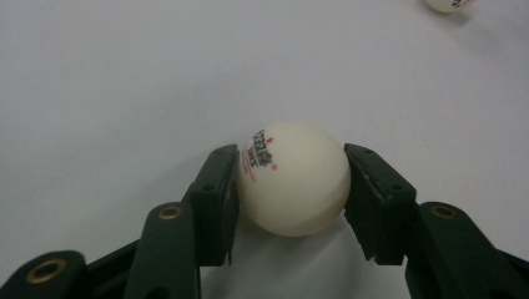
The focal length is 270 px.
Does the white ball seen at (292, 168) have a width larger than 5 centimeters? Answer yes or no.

no

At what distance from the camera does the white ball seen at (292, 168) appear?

The white ball seen at (292, 168) sits about 0.074 meters away.

